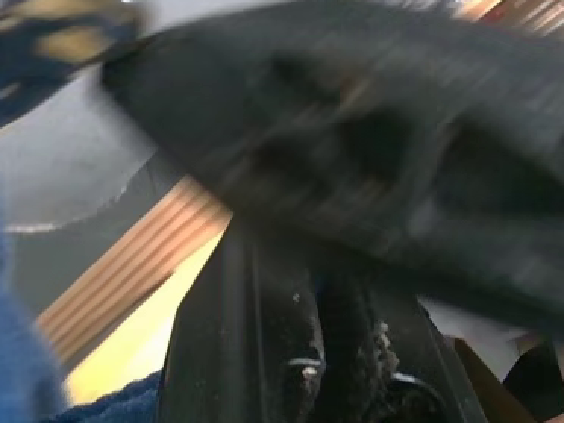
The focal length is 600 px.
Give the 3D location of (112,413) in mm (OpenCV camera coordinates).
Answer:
(-27, 32, 94)

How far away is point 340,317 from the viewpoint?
0.226ft

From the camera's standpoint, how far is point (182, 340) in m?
0.072

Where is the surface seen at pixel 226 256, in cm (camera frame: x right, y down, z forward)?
(-0.7, 0.5, 7.1)

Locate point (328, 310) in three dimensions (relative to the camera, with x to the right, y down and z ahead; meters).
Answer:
(0.005, 0.011, 0.069)

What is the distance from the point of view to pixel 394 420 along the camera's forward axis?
64mm

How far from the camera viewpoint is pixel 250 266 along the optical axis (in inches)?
2.76

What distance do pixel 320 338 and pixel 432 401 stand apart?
0.013m

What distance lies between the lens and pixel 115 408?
0.308 feet

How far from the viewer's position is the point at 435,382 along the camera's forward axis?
0.210 feet

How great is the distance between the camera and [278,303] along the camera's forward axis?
0.220 feet

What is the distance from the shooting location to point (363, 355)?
0.216ft

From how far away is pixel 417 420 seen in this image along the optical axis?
63 millimetres
